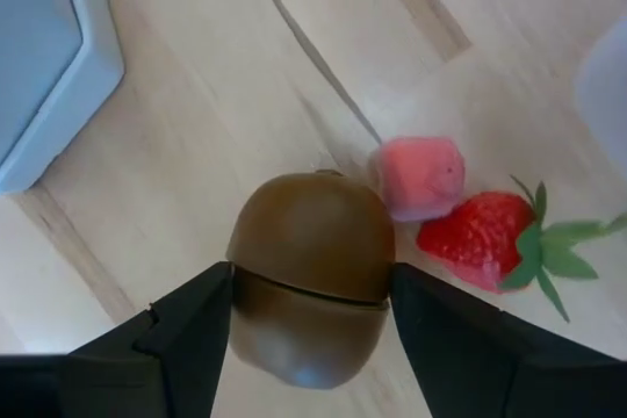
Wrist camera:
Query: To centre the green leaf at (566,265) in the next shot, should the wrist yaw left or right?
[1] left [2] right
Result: 2
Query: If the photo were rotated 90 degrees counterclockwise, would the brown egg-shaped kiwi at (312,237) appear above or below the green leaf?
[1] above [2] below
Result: 2
